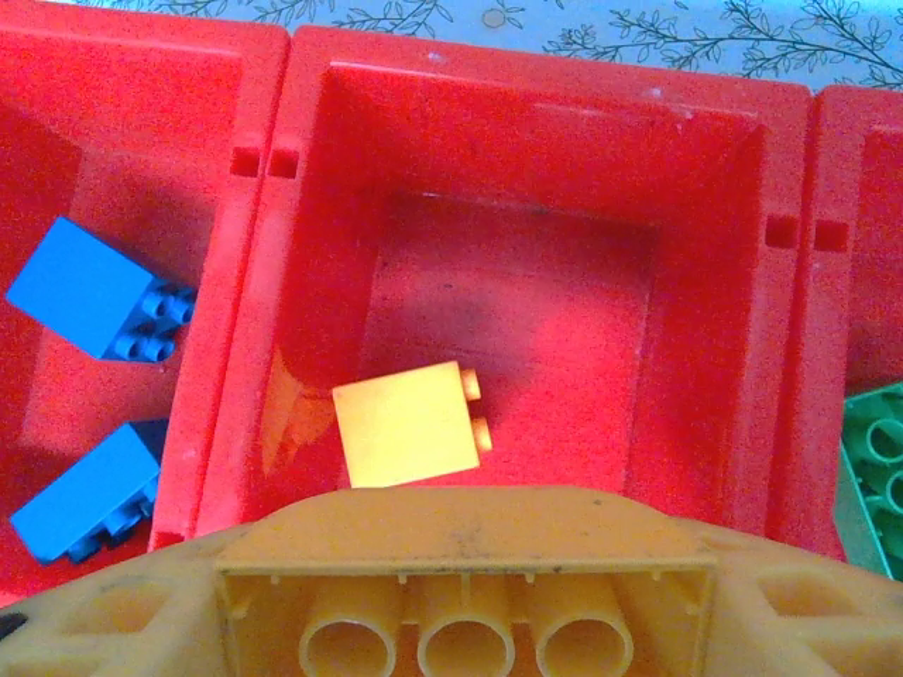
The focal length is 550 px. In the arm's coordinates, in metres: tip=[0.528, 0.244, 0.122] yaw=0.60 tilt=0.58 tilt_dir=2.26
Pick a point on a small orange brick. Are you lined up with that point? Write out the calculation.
Small orange brick: at (409, 423)
Spot straight below the gripper: (462, 547)
Offset right in the picture ≈ -0.019 m
Offset up in the picture ≈ 0.020 m
Picture right, in the arm's axes = (cos(yaw), sin(yaw)) = (cos(0.60), sin(0.60)) = (0.825, 0.565)
Picture up, in the arm's axes = (-sin(yaw), cos(yaw)) = (-0.565, 0.825)
Move = offset right × picture right + offset up × picture up = -0.019 × (0.825, 0.565) + 0.020 × (-0.565, 0.825) = (-0.027, 0.006) m
Goal = tip + move = (0.528, 0.244) + (-0.027, 0.006) = (0.501, 0.250) m
Length of the move = √((-0.027)² + 0.006²) = 0.028 m
Lined up (within 0.02 m)? 0.028 ≥ 0.02, so no
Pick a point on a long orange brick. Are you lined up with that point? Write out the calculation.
Long orange brick: at (464, 594)
Spot straight below the gripper: (462, 547)
Offset right in the picture ≈ 0.001 m
Offset up in the picture ≈ -0.001 m
Picture right, in the arm's axes = (cos(yaw), sin(yaw)) = (cos(0.60), sin(0.60)) = (0.825, 0.565)
Picture up, in the arm's axes = (-sin(yaw), cos(yaw)) = (-0.565, 0.825)
Move = offset right × picture right + offset up × picture up = 0.001 × (0.825, 0.565) + (-0.001) × (-0.565, 0.825) = (0.001, 0.000) m
Goal = tip + move = (0.528, 0.244) + (0.001, 0.000) = (0.529, 0.244) m
Length of the move = √(0.001² + 0.000²) = 0.001 m
Lined up (within 0.02 m)? 0.001 < 0.02, so yes
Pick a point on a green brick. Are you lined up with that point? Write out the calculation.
Green brick: at (878, 459)
Spot straight below the gripper: (462, 547)
Offset right in the picture ≈ 0.120 m
Offset up in the picture ≈ 0.007 m
Picture right, in the arm's axes = (cos(yaw), sin(yaw)) = (cos(0.60), sin(0.60)) = (0.825, 0.565)
Picture up, in the arm's axes = (-sin(yaw), cos(yaw)) = (-0.565, 0.825)
Move = offset right × picture right + offset up × picture up = 0.120 × (0.825, 0.565) + 0.007 × (-0.565, 0.825) = (0.095, 0.074) m
Goal = tip + move = (0.528, 0.244) + (0.095, 0.074) = (0.623, 0.318) m
Length of the move = √(0.095² + 0.074²) = 0.120 m
Lined up (within 0.02 m)? 0.120 ≥ 0.02, so no
